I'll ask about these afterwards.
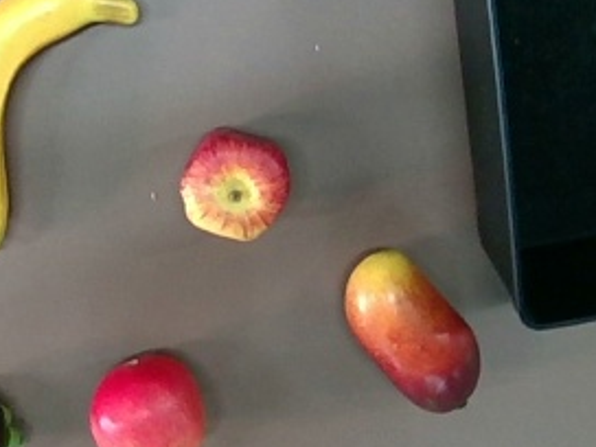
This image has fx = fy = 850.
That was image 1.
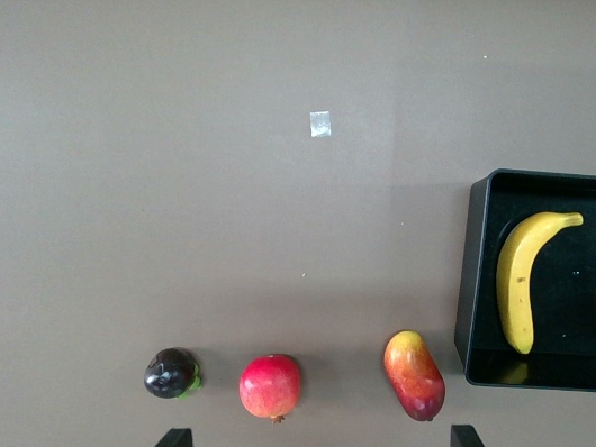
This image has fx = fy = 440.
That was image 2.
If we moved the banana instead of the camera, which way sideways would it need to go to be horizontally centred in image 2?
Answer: left
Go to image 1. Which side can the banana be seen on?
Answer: left
